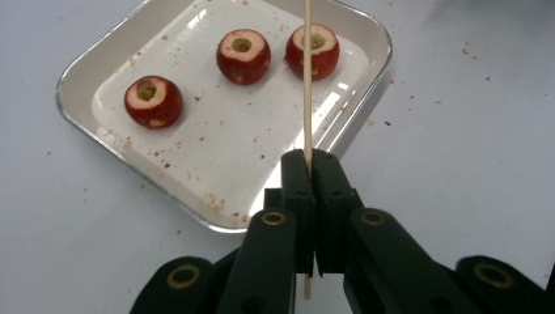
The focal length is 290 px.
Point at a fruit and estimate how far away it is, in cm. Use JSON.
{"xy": [242, 55], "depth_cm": 15.5}
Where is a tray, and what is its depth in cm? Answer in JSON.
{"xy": [85, 79], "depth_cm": 16.6}
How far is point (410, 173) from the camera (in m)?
0.15
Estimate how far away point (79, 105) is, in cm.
16.1
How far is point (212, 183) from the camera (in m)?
0.15
